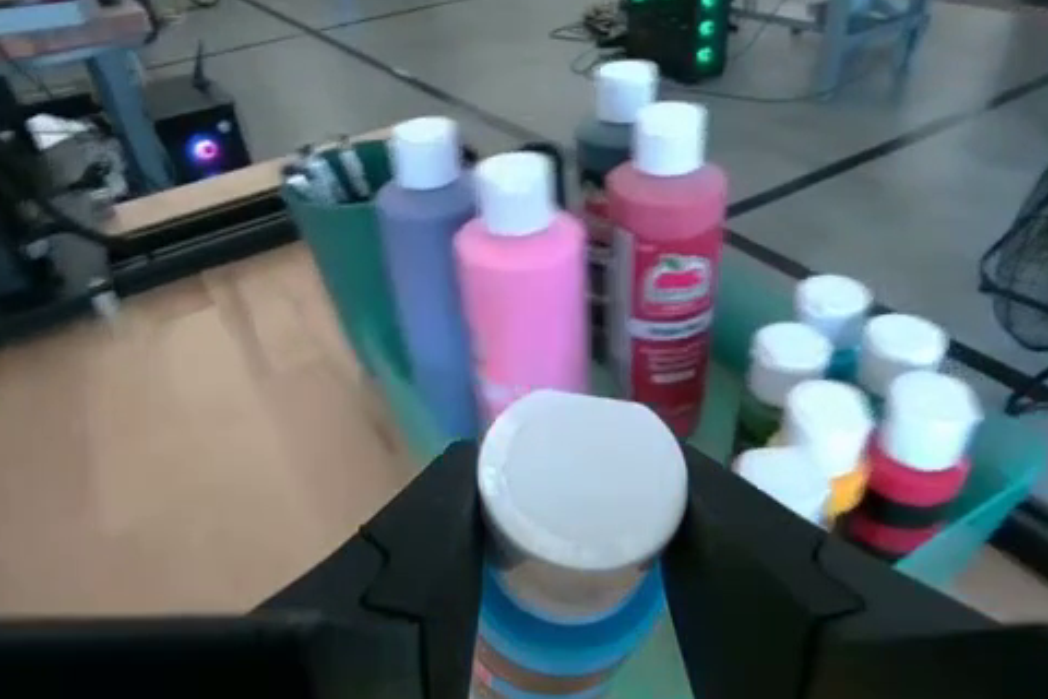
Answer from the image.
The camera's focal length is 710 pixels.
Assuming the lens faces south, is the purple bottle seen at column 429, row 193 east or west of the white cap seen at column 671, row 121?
East
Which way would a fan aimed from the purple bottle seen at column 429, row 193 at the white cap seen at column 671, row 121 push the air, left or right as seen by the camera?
Right
